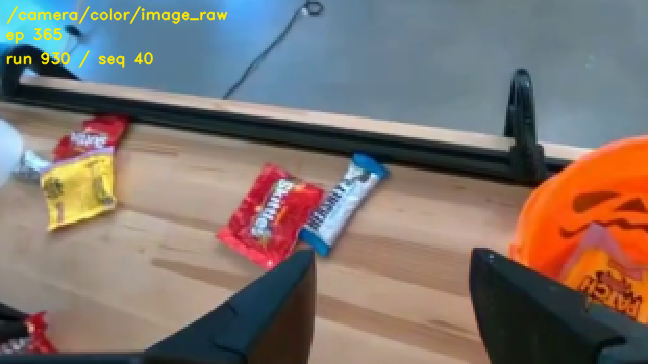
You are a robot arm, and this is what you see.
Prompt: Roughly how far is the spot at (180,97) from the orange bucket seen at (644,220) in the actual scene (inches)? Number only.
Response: 17.2

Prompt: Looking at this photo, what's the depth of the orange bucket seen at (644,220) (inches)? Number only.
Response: 10.0

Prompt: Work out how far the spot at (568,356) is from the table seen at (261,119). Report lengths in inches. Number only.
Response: 15.0

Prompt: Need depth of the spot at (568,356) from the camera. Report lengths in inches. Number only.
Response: 2.4

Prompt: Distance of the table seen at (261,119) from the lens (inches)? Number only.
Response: 16.5

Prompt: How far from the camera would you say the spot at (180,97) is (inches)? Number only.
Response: 18.6

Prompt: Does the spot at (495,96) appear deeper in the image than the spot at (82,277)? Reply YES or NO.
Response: YES

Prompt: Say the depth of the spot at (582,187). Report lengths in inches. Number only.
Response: 8.9

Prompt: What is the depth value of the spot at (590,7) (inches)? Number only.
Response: 54.6

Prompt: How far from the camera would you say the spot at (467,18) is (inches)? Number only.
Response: 59.8

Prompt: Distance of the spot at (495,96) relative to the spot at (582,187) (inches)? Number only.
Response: 48.2

